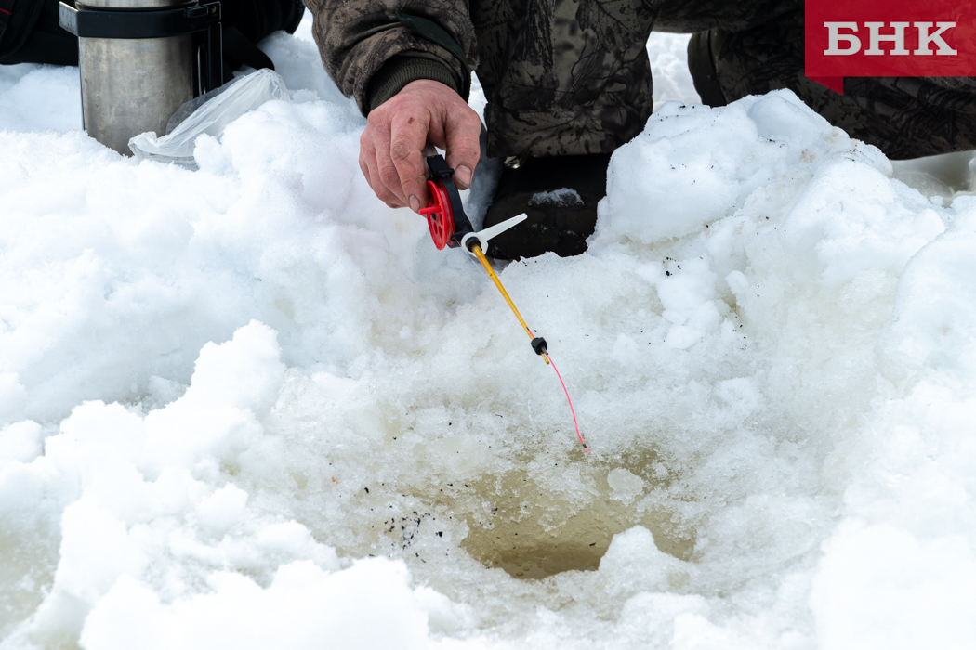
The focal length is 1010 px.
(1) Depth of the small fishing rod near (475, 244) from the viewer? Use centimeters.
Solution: 74.6 centimetres
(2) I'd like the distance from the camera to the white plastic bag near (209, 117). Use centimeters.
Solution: 100.7 centimetres
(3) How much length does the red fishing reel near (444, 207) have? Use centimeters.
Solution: 7.1 centimetres
